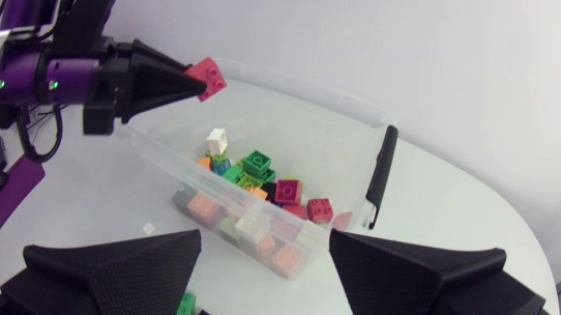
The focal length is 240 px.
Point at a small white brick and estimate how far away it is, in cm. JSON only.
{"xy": [216, 139], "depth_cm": 36.1}
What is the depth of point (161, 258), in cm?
7.0
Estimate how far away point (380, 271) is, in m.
0.064
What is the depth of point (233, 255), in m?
0.305
